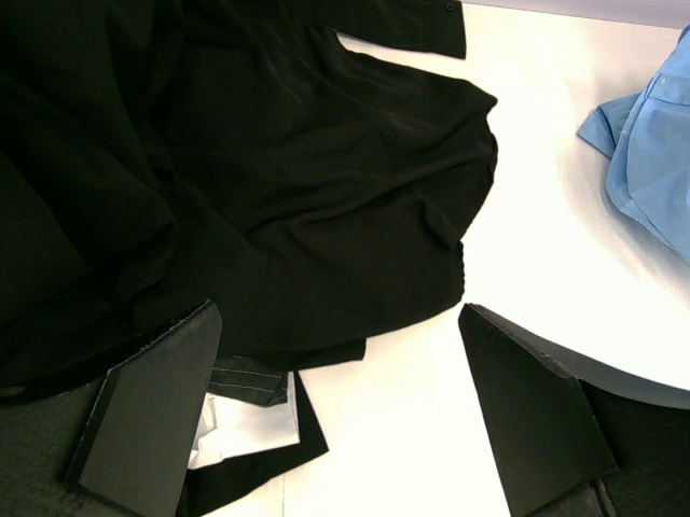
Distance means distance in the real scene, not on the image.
the point at (232,205) distance from the point at (570,438): 318 mm
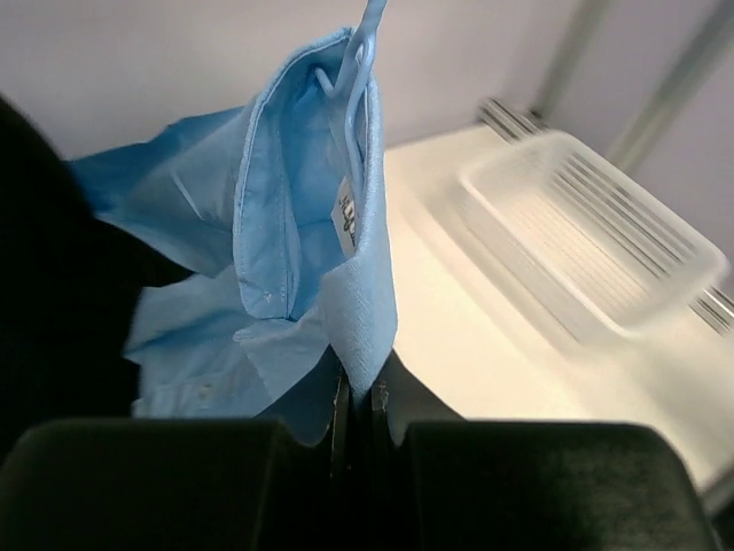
the point at (671,55) distance from the point at (440,411): 935 mm
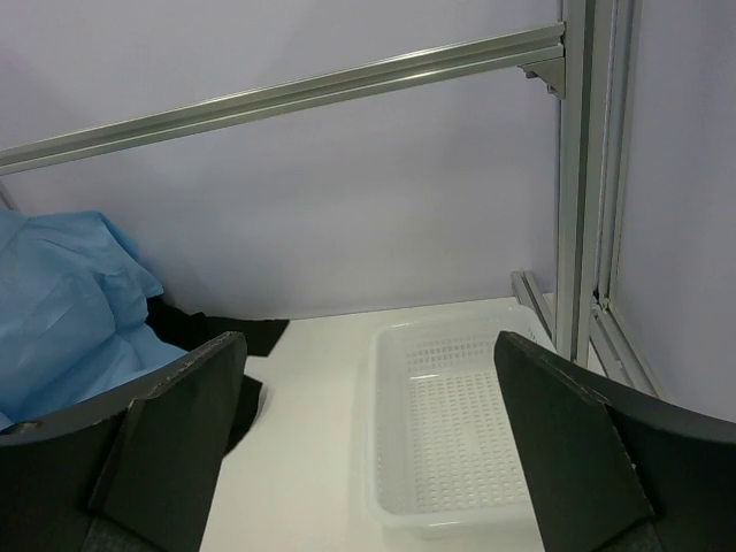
the point at (372,253) distance from the point at (306,480): 451 mm
